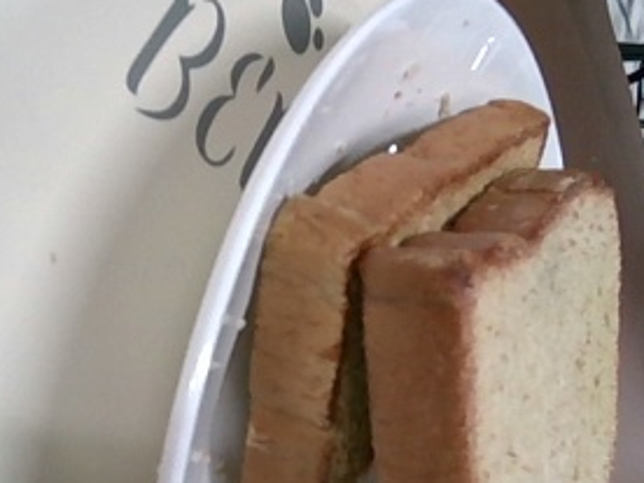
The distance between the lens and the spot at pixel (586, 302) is 22.8 centimeters.
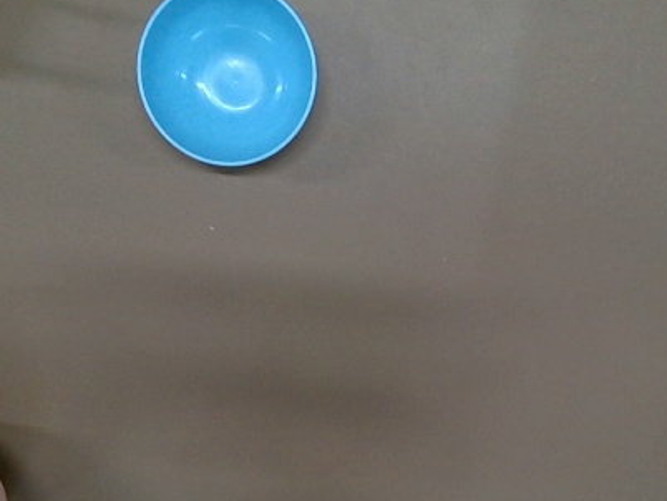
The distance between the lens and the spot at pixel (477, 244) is 57.1 centimeters.
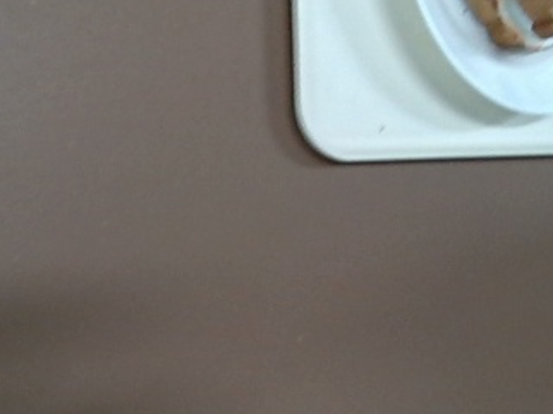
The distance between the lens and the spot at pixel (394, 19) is 42.3 centimeters.
